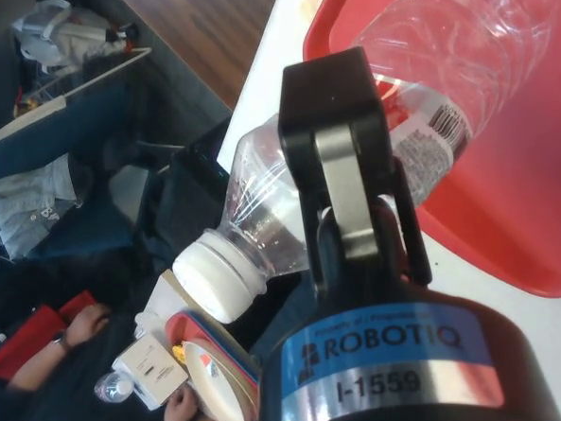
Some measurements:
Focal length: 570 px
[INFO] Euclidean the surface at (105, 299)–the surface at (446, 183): 2.20 metres
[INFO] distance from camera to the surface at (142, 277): 2.54 metres
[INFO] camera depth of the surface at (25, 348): 2.11 metres
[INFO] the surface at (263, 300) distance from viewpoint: 1.99 metres
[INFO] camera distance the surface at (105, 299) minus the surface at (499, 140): 2.03 metres
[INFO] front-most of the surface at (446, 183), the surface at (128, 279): the surface at (446, 183)
